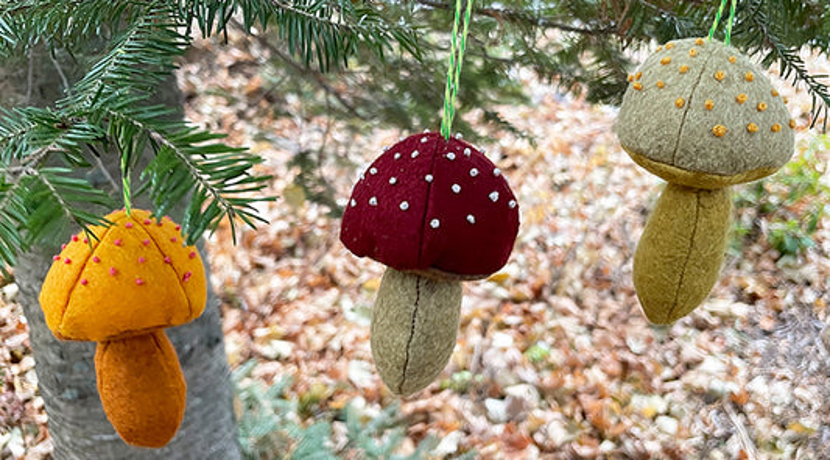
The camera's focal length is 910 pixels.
Sanity check: how long is the felt mushroom ornament seen at x=698, y=161 really?
1: 10 centimetres
2: 2 centimetres
3: 3 centimetres
4: 6 centimetres

1

how wide is the felt mushroom ornament seen at x=698, y=161, more than 4 centimetres?
1: No
2: Yes

2

how big is the orange felt mushroom seen at x=131, y=315 lengthwise
1: 4 centimetres
2: 9 centimetres

2

What gripper opening do I need for the red felt mushroom seen at x=427, y=245?
1: 4 centimetres
2: 6 centimetres

2

Width of the orange felt mushroom seen at x=131, y=315 greater than 4.2 centimetres?
1: Yes
2: No

1

How far does the red felt mushroom seen at x=427, y=245 extend at its longest?
1: 4 centimetres
2: 9 centimetres

2

How far off is the orange felt mushroom seen at x=131, y=315 from the felt mushroom ornament seen at x=698, y=161?
1: 21 centimetres
2: 31 centimetres

1

